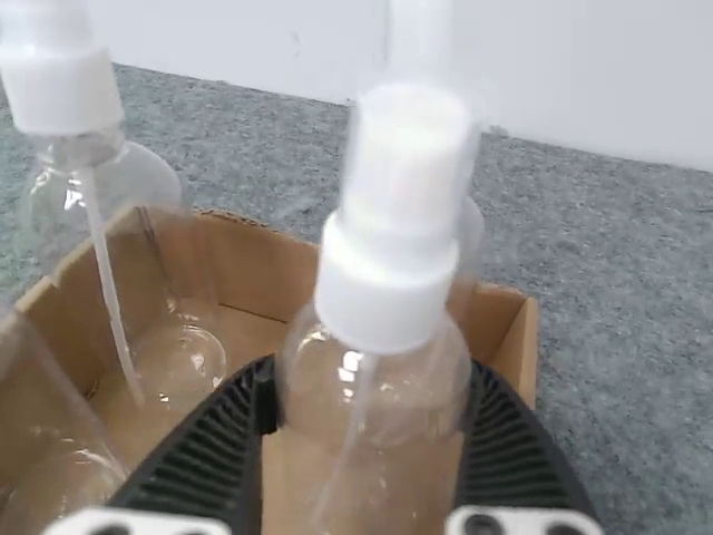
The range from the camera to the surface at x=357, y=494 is 13.2 cm.
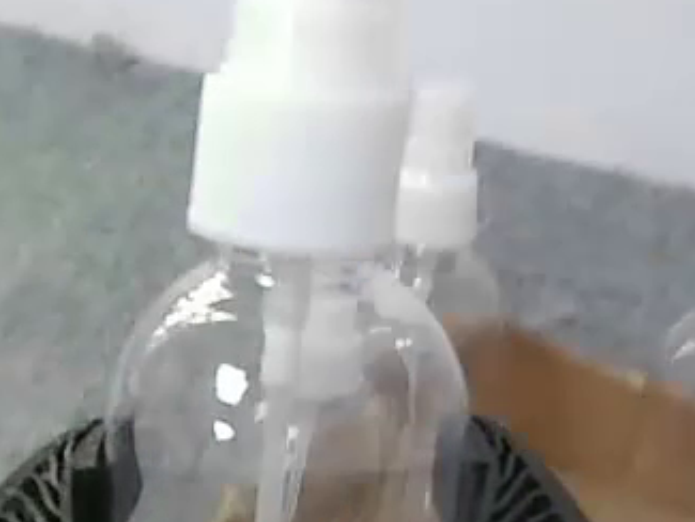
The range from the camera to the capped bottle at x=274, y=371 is 11.5 cm.
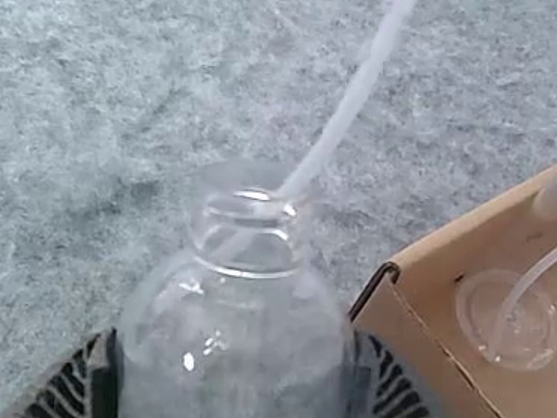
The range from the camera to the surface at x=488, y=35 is 40.1 cm.
